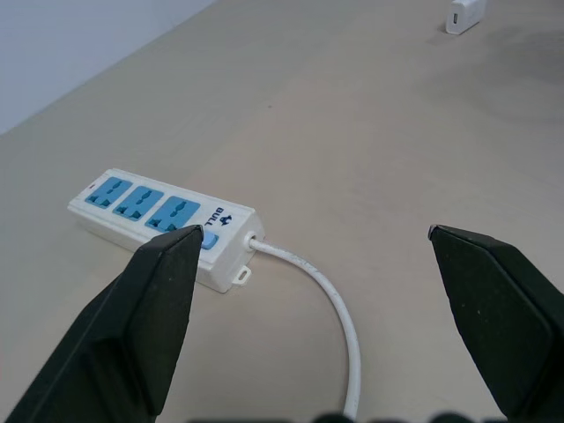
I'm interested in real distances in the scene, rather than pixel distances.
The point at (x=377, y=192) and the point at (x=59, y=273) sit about 11.1 inches from each other.
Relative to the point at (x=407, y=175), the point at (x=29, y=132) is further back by 8.9 inches.
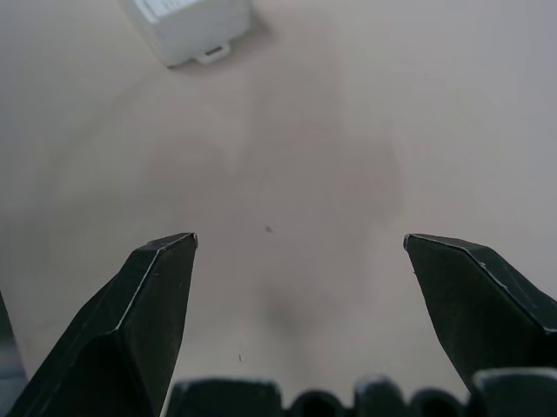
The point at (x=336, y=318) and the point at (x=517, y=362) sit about 3.5 inches from each other.
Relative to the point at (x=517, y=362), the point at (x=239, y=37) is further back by 5.9 inches.
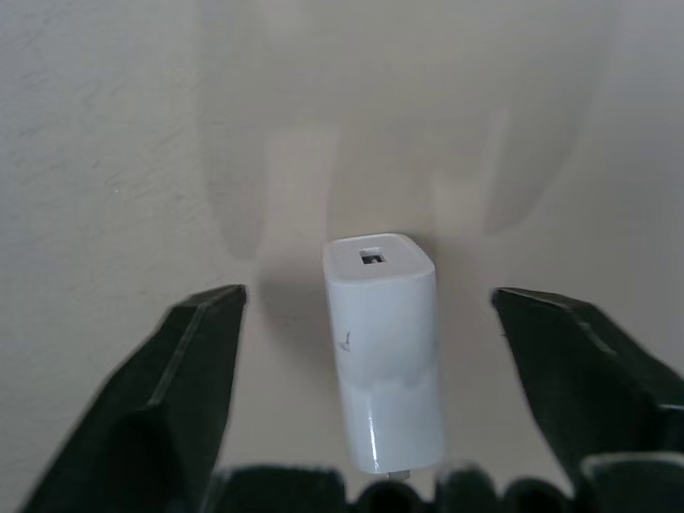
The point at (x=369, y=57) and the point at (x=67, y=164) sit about 3.3 inches from each other.
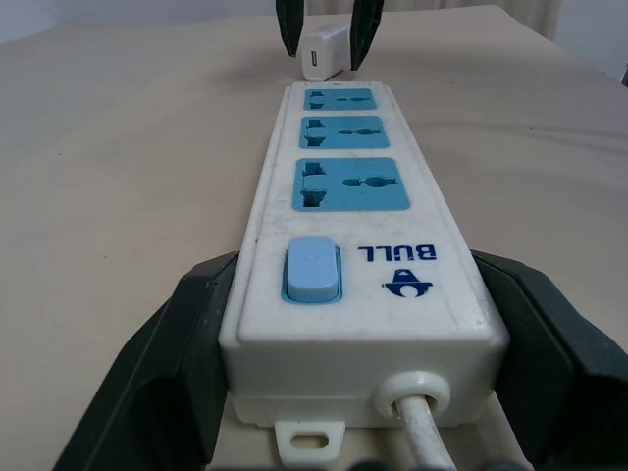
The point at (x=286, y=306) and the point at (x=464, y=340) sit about 1.3 inches from each other.
